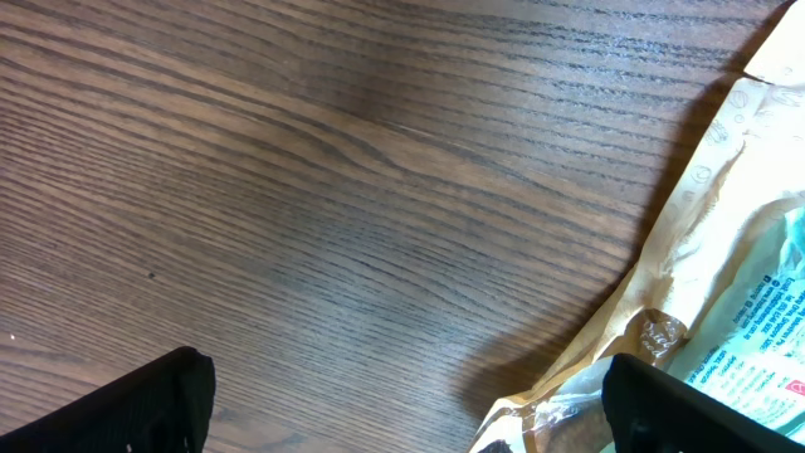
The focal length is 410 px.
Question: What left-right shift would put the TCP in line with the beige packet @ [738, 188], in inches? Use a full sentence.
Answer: The lateral move that lines the hand up with the beige packet @ [738, 188] is 4.2in right.

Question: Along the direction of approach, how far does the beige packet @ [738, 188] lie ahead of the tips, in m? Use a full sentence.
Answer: The axial distance from the jaws to the beige packet @ [738, 188] is 0.049m.

